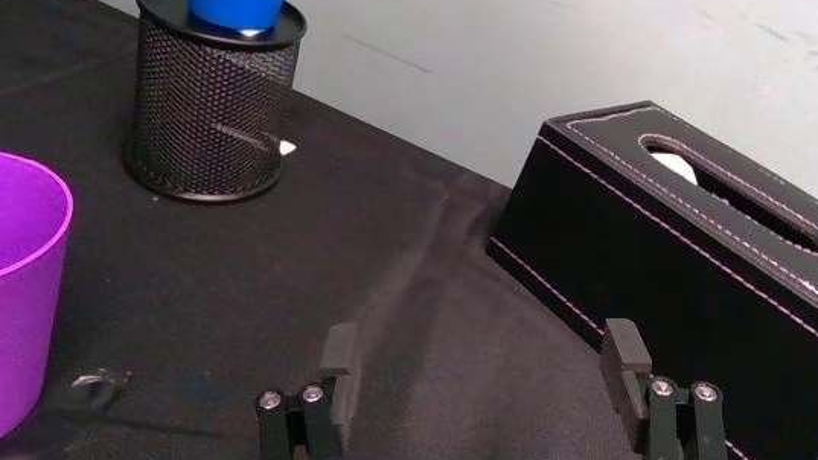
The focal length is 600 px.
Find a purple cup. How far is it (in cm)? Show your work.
Location: (9, 201)
Endpoints: (12, 156), (12, 430)
Span in pixels = 430 − 156 = 274 px
Physical span ≈ 9.0 cm
Depth = focal length × physical span ÷ span in pixels = 600 × 9.0 ÷ 274 = 19.7 cm
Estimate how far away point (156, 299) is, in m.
0.26
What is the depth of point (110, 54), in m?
0.43
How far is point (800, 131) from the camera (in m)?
0.61
